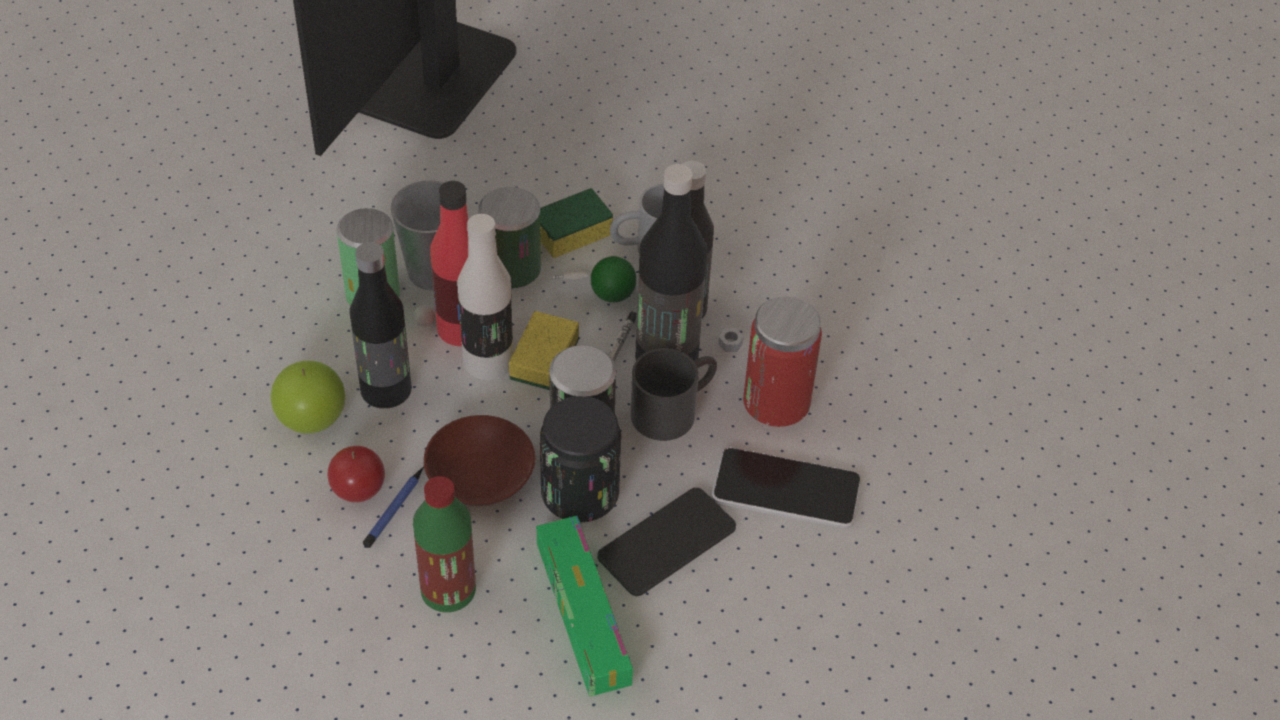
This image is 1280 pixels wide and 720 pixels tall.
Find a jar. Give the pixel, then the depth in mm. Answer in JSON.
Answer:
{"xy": [580, 458], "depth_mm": 1913}

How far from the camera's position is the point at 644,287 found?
203.8 cm

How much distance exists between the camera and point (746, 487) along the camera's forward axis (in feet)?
6.663

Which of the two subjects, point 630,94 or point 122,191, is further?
point 630,94

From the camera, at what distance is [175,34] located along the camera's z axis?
8.259ft

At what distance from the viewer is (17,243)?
2.251m

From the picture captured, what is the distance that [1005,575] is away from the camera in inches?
77.74

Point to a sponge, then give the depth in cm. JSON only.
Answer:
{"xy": [574, 222], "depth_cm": 225.2}

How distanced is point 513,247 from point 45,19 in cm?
84.3

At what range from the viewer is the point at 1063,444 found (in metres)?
2.095

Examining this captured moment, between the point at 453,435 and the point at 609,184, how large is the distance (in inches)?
18.40

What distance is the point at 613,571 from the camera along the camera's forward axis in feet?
6.408

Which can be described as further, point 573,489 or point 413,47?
point 413,47

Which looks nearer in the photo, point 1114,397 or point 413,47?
point 1114,397

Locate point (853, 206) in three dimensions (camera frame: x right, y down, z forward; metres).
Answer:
(0.276, -0.198, 2.337)

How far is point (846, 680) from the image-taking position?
74.17 inches

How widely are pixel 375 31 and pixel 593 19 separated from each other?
405mm

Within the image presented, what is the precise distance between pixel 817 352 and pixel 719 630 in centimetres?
33.3

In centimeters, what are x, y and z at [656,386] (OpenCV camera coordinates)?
(1.9, 3.1, 211.8)
